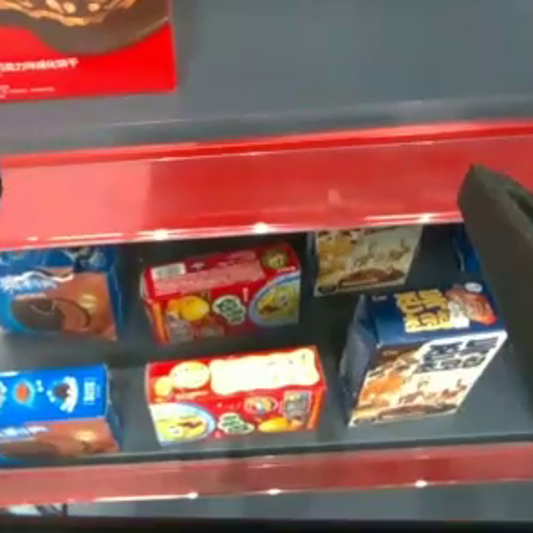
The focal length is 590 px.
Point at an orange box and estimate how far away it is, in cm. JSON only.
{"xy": [237, 394], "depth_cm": 48.2}
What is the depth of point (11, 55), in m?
0.218
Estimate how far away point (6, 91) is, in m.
0.229
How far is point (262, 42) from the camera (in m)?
0.259
